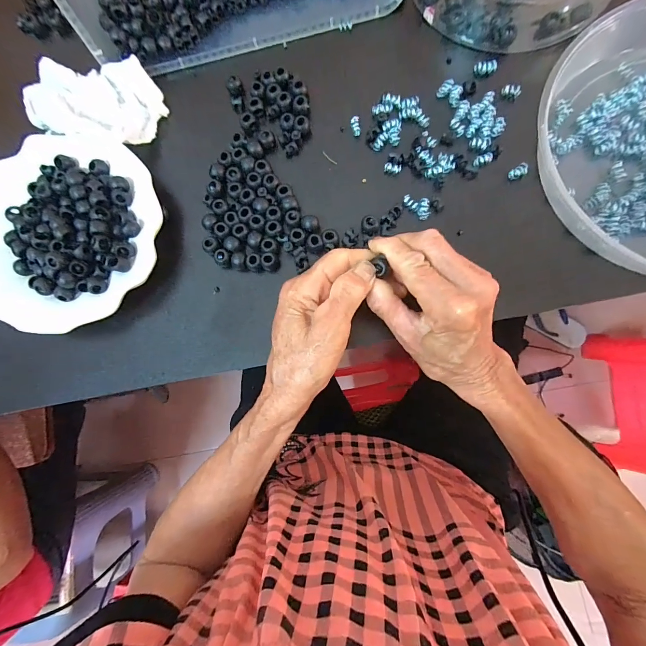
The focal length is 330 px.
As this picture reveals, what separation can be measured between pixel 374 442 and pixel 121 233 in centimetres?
34.1

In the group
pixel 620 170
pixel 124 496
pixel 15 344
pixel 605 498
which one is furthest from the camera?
pixel 124 496

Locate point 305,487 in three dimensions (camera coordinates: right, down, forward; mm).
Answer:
(-17, 161, 326)

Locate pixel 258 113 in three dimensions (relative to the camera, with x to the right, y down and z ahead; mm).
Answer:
(-61, -196, 313)

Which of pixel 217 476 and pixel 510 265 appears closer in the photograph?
pixel 217 476

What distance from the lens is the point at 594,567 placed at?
25.3 centimetres

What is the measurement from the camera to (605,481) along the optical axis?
245mm

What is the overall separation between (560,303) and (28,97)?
21.02 inches

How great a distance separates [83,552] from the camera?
784 mm

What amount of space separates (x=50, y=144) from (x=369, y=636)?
0.44 meters

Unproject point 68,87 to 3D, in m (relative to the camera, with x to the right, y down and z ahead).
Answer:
(-0.243, -0.225, 0.319)

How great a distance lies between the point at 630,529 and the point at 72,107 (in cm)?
58.1

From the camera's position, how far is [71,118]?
0.32 metres

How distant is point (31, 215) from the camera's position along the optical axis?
288 millimetres

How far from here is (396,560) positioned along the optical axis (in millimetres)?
217

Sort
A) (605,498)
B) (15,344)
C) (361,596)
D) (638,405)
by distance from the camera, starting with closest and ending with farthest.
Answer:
(361,596)
(605,498)
(15,344)
(638,405)

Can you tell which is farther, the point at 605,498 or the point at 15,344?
the point at 15,344

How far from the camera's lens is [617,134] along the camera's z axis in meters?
0.28

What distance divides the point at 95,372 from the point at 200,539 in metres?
0.17

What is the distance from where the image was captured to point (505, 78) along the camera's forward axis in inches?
12.67

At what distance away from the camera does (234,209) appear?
0.30 m

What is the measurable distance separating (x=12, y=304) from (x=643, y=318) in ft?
5.10

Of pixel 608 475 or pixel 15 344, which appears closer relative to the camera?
pixel 608 475
